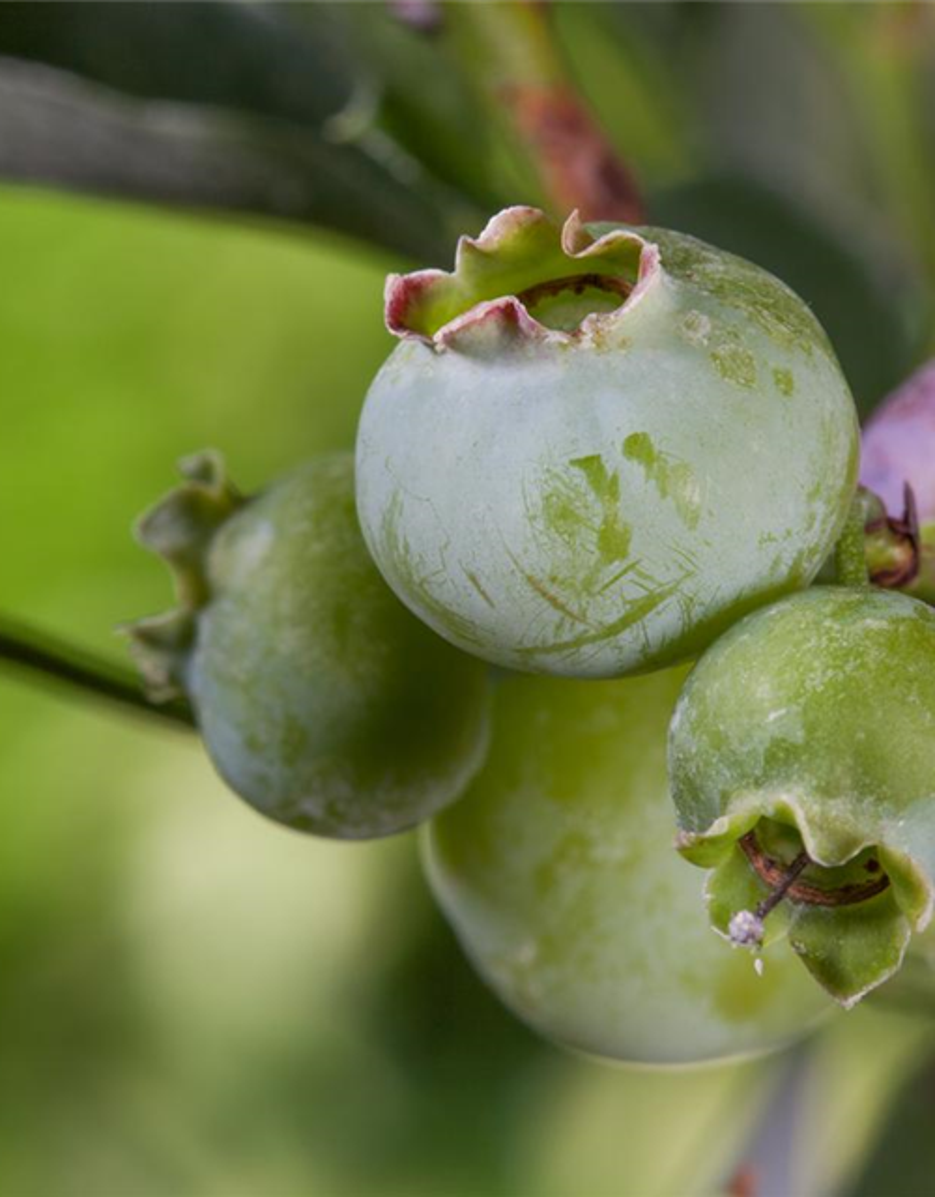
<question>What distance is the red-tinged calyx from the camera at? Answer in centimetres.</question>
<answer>7.4</answer>
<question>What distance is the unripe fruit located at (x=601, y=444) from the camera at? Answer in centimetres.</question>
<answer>7.0</answer>
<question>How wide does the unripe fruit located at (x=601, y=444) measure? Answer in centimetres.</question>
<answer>1.3</answer>
